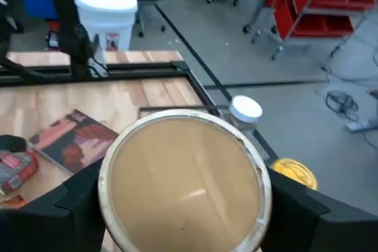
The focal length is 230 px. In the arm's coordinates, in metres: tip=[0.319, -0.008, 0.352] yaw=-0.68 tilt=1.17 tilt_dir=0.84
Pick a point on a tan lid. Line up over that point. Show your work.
Tan lid: pixel (183, 181)
Spot straight below the gripper: (178, 166)
Offset right in the image ≈ -0.004 m
Offset up in the image ≈ -0.022 m
Image right, in the arm's axes = (cos(yaw), sin(yaw)) = (cos(-0.68), sin(-0.68)) = (0.778, -0.629)
Image up, in the arm's axes = (-sin(yaw), cos(yaw)) = (0.629, 0.778)
Move = offset right × image right + offset up × image up = -0.004 × (0.778, -0.629) + (-0.022) × (0.629, 0.778) = (-0.017, -0.015) m
Goal = tip + move = (0.319, -0.008) + (-0.017, -0.015) = (0.302, -0.023) m
Length of the move = √((-0.017)² + (-0.015)²) = 0.023 m
Already lined up (within 0.02 m)? 0.023 ≥ 0.02, so no
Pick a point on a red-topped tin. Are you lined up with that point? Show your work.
Red-topped tin: pixel (10, 170)
Spot straight below the gripper: (178, 166)
Offset right in the image ≈ -0.251 m
Offset up in the image ≈ 0.183 m
Image right, in the arm's axes = (cos(yaw), sin(yaw)) = (cos(-0.68), sin(-0.68)) = (0.778, -0.629)
Image up, in the arm's axes = (-sin(yaw), cos(yaw)) = (0.629, 0.778)
Move = offset right × image right + offset up × image up = -0.251 × (0.778, -0.629) + 0.183 × (0.629, 0.778) = (-0.080, 0.300) m
Goal = tip + move = (0.319, -0.008) + (-0.080, 0.300) = (0.239, 0.292) m
Length of the move = √((-0.080)² + 0.300²) = 0.310 m
Lined up (within 0.02 m)? 0.310 ≥ 0.02, so no
